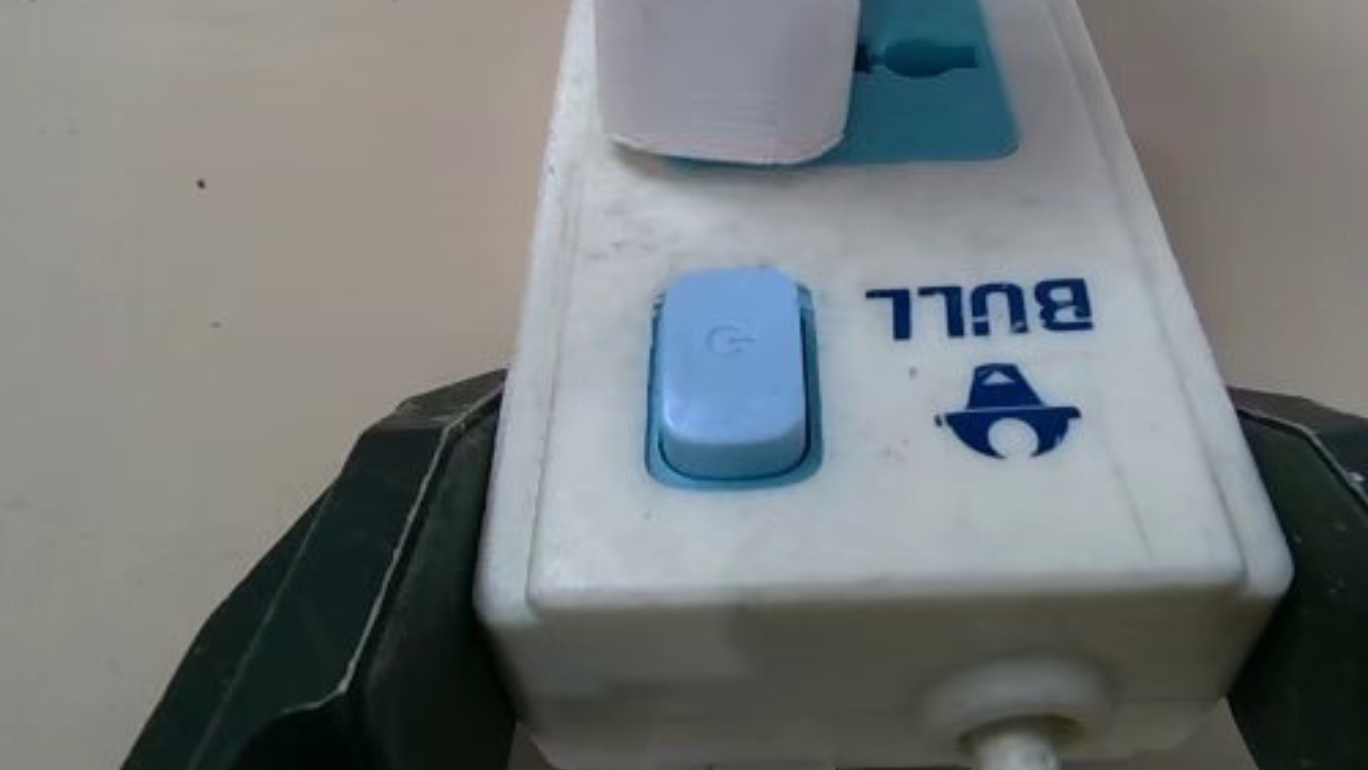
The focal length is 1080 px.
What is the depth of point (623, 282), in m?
0.085
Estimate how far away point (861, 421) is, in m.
0.077
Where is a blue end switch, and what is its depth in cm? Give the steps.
Position in the image: (730, 372)
Edges: (651, 375), (815, 375)
Apparent size = 815 − 651 = 164 px
True size ≈ 1.2 cm
Depth = focal length × true size ÷ apparent size = 1080 × 1.2 ÷ 164 = 7.9 cm
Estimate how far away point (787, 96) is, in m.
0.089
